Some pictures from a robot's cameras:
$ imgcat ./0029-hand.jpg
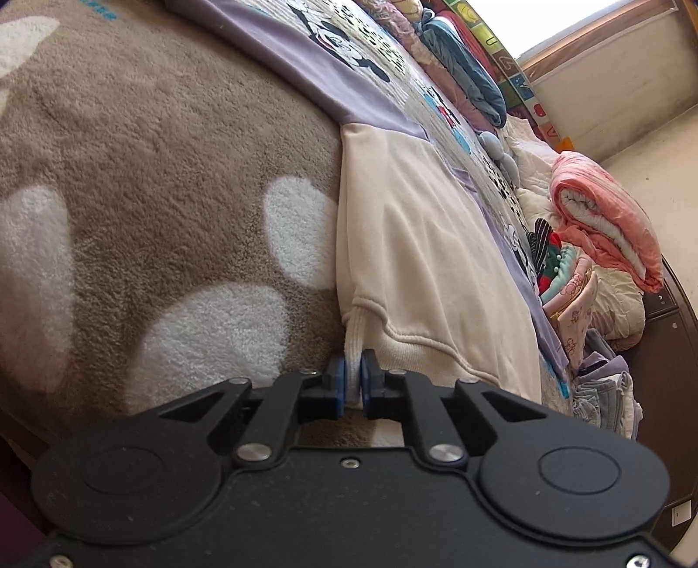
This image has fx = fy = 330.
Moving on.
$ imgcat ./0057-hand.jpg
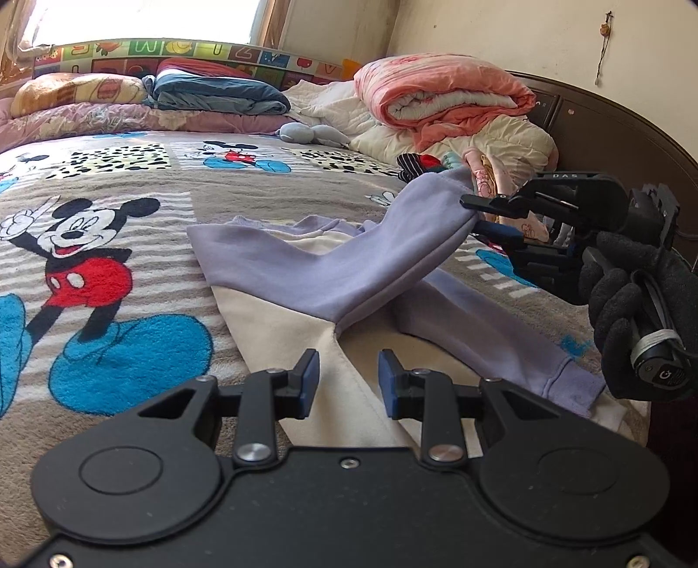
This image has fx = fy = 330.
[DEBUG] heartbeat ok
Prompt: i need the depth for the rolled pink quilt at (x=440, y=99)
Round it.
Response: 35 inches

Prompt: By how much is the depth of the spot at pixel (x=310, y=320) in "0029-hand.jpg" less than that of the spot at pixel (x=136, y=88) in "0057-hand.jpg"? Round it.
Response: 27 inches

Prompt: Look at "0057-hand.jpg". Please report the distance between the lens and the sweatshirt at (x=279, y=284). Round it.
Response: 9 inches

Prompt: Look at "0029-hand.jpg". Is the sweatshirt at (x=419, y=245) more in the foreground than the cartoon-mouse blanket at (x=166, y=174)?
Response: no

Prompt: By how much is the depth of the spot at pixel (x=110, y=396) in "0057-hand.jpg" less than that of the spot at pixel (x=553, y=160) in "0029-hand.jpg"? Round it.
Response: 43 inches

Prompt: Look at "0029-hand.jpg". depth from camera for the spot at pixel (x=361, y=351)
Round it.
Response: 6 inches

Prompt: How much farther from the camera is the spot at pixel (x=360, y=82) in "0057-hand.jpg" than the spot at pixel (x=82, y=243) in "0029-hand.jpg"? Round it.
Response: 42 inches

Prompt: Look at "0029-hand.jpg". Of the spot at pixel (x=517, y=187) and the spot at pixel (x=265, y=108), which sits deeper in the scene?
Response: the spot at pixel (x=517, y=187)

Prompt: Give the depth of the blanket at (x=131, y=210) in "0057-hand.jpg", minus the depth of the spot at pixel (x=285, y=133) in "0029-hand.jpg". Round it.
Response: 5 inches

